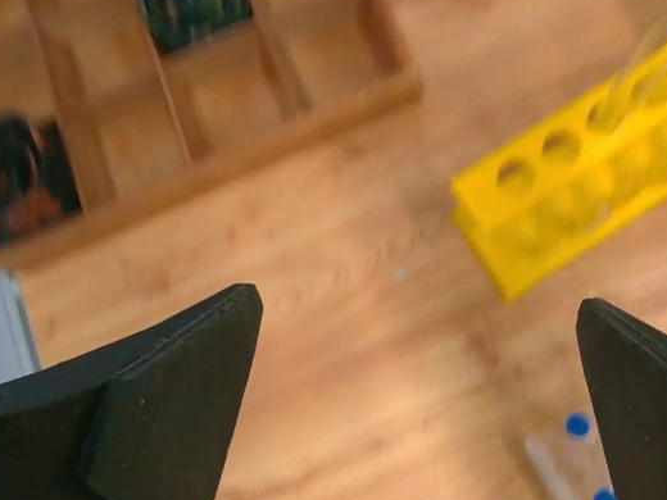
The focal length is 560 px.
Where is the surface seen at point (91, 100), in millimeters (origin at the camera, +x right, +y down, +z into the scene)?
(-180, -114, 446)

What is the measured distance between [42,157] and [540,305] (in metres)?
0.367

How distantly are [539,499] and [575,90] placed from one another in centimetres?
29.8

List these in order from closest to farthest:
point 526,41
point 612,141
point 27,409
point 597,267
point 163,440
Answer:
point 27,409 < point 163,440 < point 612,141 < point 597,267 < point 526,41

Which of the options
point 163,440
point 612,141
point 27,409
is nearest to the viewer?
point 27,409

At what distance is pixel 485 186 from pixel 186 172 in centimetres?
21.5

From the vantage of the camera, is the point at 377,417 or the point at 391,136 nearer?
the point at 377,417

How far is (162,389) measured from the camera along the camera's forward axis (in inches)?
4.02

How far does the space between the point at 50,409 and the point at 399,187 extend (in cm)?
36.3

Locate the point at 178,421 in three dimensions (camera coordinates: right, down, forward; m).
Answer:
(-0.028, 0.032, 0.110)

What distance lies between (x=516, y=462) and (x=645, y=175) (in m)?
0.221

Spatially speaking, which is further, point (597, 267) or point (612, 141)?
point (597, 267)

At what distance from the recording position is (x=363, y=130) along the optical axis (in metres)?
0.434

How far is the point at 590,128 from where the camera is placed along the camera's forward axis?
0.304 metres

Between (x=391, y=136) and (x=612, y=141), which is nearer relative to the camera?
(x=612, y=141)

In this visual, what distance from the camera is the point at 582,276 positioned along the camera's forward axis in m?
0.377

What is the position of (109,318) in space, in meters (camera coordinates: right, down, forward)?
(-0.171, 0.053, 0.464)

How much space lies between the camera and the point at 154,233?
46.4cm

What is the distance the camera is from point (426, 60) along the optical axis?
0.430 metres

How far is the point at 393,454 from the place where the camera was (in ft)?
1.295

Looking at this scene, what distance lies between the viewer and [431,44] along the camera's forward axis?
431 mm

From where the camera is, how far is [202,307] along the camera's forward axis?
0.439 feet

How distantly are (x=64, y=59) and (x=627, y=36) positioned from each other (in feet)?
1.475
